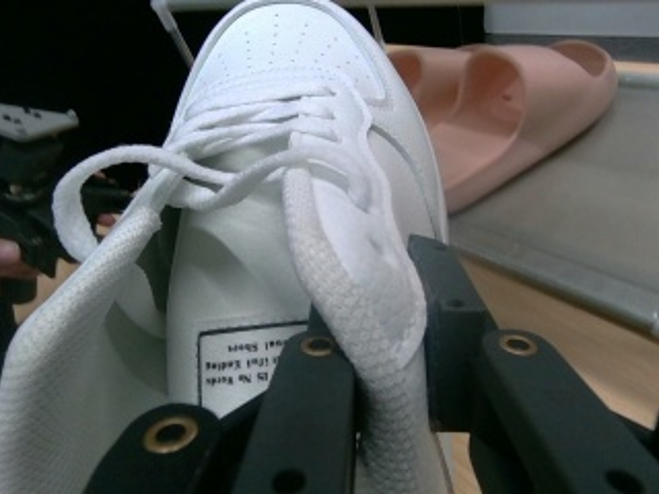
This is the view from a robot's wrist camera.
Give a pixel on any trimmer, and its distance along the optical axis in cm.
not visible

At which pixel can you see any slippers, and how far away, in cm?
(505, 97), 42 cm

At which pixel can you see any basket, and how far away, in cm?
not in the image

